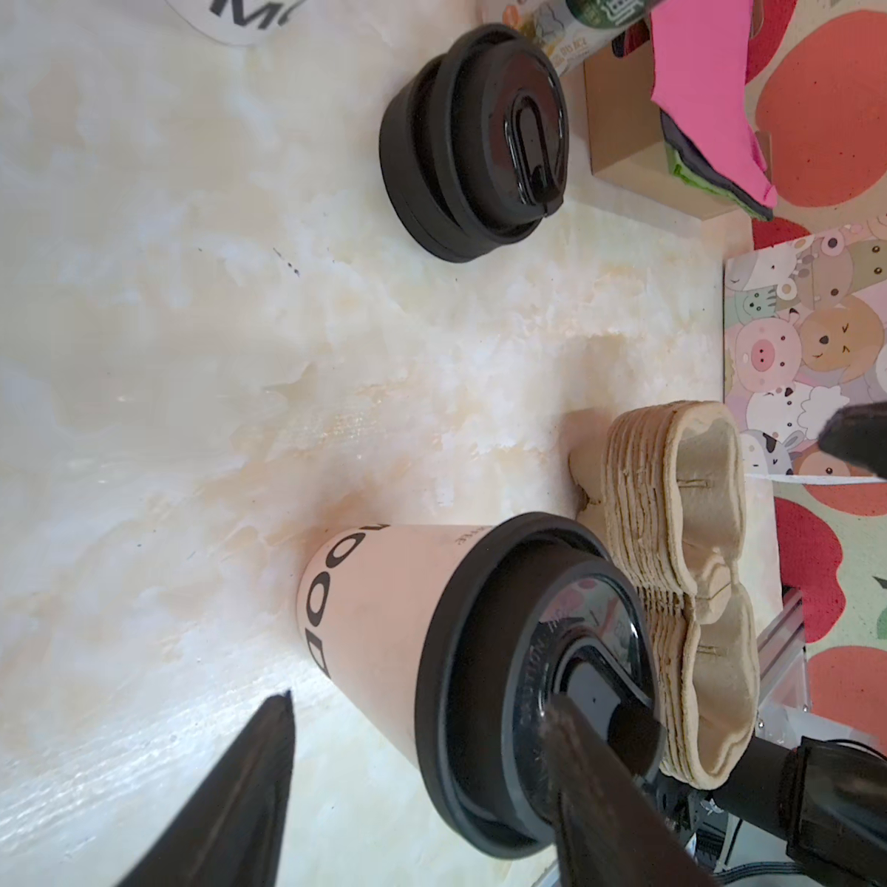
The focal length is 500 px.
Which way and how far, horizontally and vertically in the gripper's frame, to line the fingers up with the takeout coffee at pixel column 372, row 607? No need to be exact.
0.01 m left and 0.03 m down.
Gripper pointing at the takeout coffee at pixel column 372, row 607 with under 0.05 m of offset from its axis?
Yes.
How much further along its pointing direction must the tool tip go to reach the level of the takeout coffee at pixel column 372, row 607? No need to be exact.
~0.06 m.
